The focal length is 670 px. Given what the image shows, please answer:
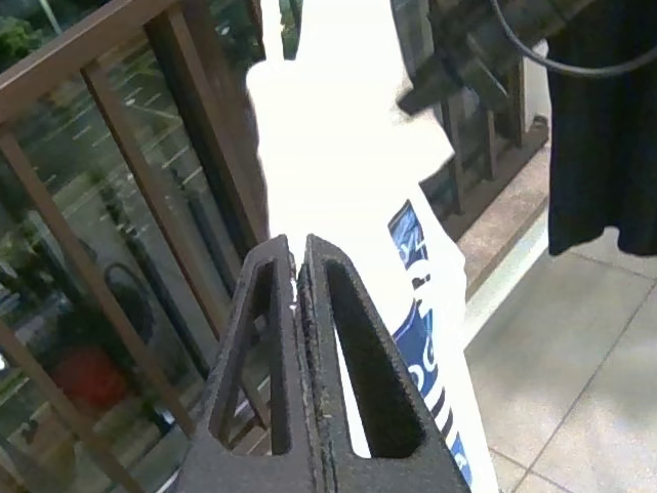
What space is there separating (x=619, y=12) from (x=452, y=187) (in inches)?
25.18

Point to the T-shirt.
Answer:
[343,154]

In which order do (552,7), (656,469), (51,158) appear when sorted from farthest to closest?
(656,469), (51,158), (552,7)

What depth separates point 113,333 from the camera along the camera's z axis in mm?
884

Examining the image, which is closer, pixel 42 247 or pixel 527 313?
pixel 42 247

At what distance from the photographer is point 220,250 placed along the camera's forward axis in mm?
1015

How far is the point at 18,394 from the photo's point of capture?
0.793 meters

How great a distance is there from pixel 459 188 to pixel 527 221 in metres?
0.159

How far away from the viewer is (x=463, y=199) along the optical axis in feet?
4.825

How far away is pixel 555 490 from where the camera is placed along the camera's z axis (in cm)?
130.4

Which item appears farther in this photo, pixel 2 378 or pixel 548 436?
pixel 548 436

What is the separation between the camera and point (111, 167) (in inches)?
32.26

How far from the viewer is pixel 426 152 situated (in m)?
0.609

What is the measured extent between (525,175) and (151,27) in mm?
1025

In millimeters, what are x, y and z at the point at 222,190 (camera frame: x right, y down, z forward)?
(-156, -82, 970)

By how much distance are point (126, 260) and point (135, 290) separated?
49 mm

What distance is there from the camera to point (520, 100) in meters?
1.528

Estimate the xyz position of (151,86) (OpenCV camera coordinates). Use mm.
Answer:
(-227, -203, 838)
